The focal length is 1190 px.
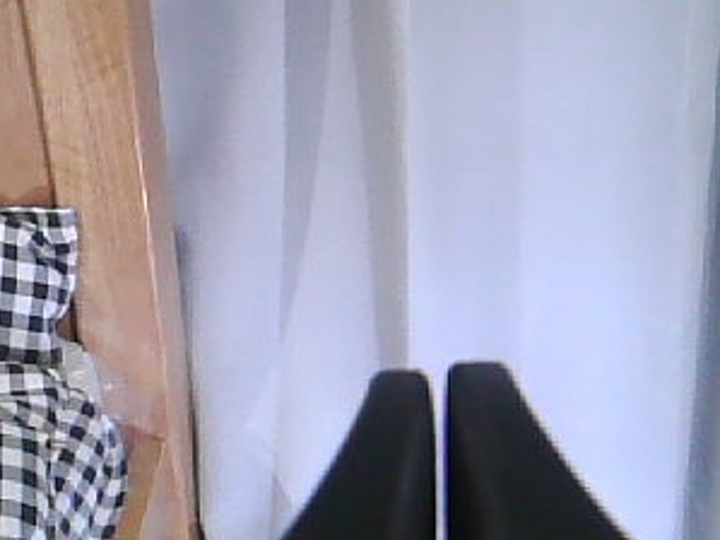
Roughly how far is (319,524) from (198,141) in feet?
2.655

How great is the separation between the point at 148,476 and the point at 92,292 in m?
0.138

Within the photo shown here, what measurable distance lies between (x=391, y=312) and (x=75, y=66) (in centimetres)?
29.8

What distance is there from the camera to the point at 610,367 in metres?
0.947

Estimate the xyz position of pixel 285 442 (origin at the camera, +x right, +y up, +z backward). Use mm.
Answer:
(-58, -135, -969)

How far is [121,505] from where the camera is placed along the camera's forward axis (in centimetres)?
82.6

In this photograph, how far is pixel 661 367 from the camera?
944mm

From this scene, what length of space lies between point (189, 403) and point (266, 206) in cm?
16.8

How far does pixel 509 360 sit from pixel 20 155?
1.318ft

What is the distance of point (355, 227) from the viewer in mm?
898

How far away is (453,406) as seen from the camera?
0.108m

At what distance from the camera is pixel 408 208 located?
2.741 feet

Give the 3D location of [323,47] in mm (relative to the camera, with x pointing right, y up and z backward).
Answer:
(-26, 161, -858)

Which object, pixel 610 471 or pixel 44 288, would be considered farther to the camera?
pixel 610 471

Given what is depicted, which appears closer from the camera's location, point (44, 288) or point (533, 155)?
point (44, 288)

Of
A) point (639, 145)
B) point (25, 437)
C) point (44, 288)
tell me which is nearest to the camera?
point (25, 437)

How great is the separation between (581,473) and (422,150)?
330 millimetres

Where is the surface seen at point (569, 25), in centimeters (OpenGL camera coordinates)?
(14.8, 17.2, -82.4)

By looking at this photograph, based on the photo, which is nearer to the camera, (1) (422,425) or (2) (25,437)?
(1) (422,425)

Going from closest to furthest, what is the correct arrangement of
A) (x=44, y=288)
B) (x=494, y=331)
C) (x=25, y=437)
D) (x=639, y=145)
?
(x=25, y=437), (x=44, y=288), (x=639, y=145), (x=494, y=331)

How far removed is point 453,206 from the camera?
2.820 feet

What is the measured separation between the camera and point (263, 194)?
2.971 ft

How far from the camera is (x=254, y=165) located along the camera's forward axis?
2.943 feet
